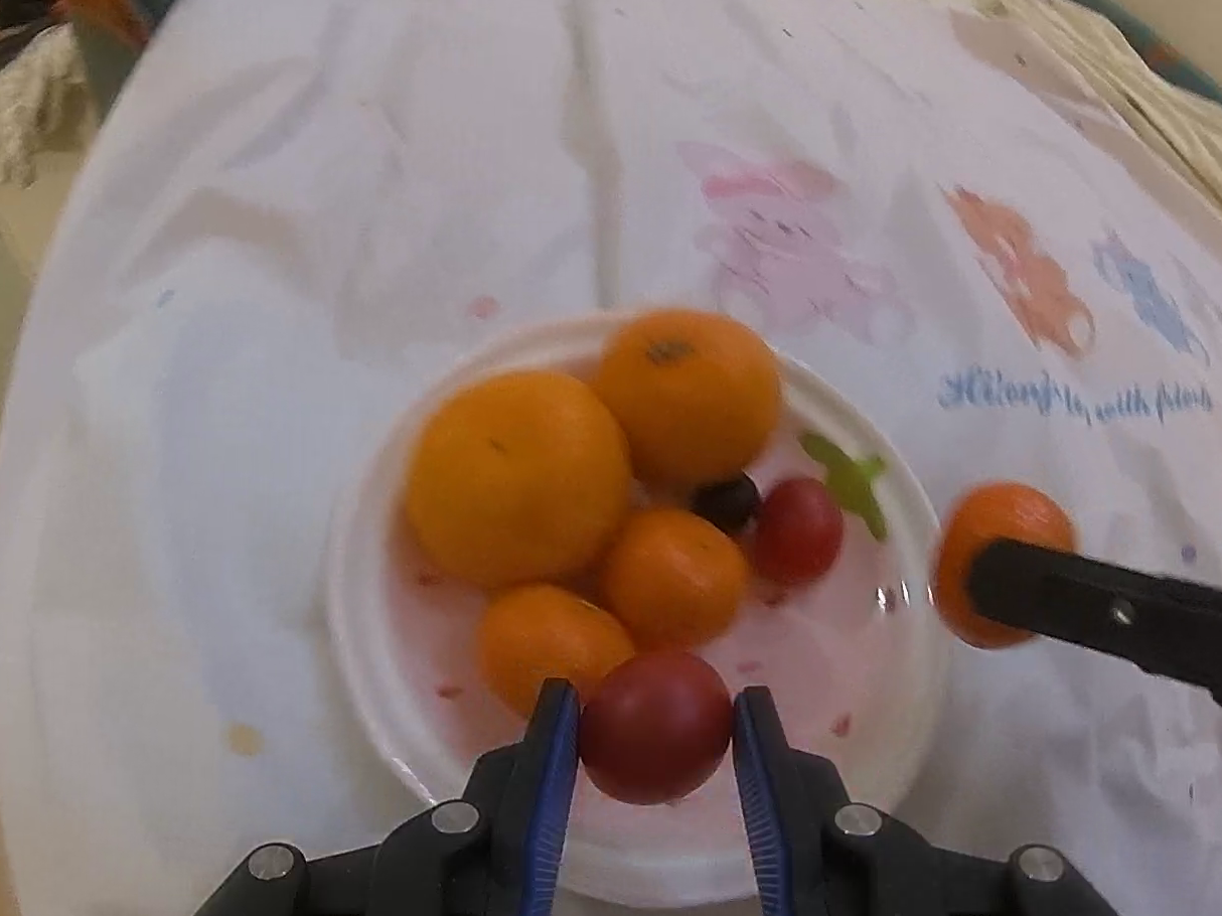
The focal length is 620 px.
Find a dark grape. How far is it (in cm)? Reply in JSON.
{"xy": [726, 499], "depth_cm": 20.6}
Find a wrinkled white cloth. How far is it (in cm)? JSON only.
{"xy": [348, 202], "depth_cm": 22.4}
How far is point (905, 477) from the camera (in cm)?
21.3
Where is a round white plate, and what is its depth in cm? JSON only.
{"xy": [892, 766], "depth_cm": 16.6}
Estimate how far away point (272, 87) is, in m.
0.21
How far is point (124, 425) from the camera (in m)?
0.15
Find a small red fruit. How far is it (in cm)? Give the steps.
Pixel: (798, 529)
Endpoints: (777, 592), (818, 481)
Apparent size = √((818 − 777)² + (592 − 481)²) = 118 px
Real size ≈ 4.0 cm
Depth = focal length × real size ÷ apparent size = 620 × 4.0 ÷ 118 = 21.0 cm
